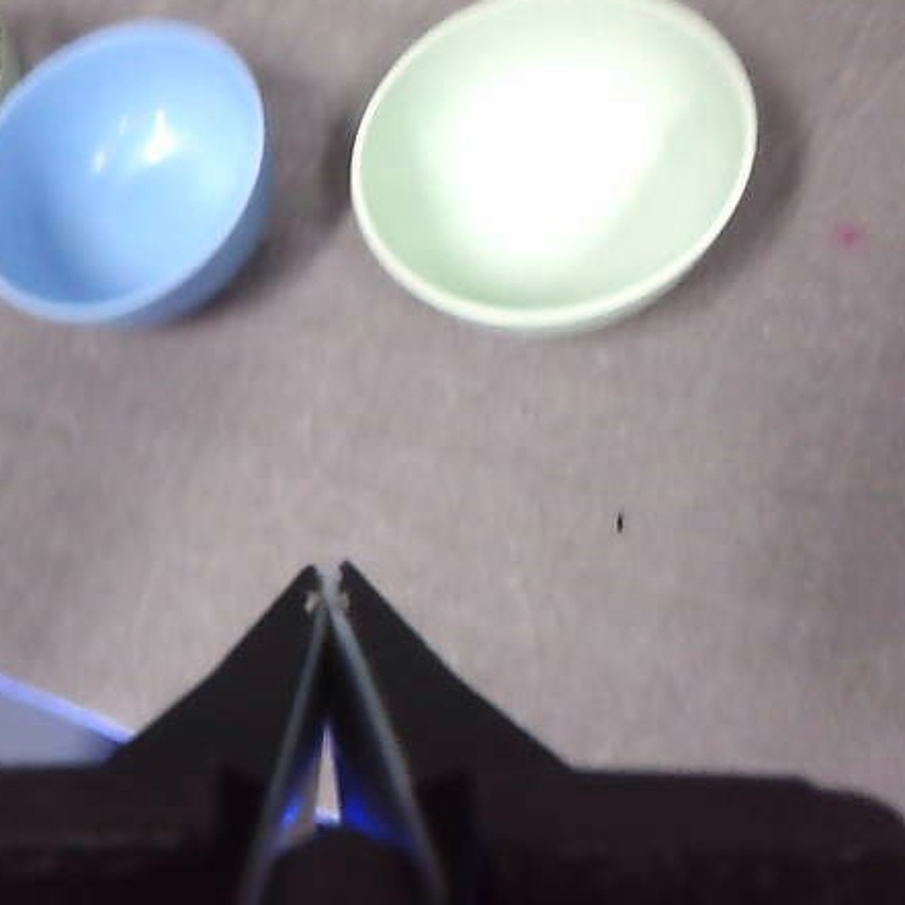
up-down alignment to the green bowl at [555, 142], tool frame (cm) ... 4 up
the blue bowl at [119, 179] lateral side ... left
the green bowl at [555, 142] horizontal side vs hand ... right
